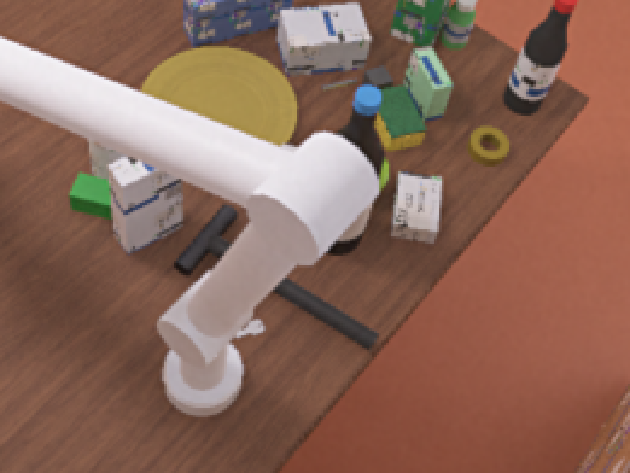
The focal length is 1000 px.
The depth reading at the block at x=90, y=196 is 1.33 metres.
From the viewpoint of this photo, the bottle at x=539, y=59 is 1.42 metres away.
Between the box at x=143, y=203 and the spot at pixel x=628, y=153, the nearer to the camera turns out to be the box at x=143, y=203.
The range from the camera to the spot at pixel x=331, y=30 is 1.48 metres.
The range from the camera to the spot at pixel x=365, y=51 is 1.50 metres.
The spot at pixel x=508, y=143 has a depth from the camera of 1.47 metres.
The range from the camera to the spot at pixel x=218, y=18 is 1.49 metres.
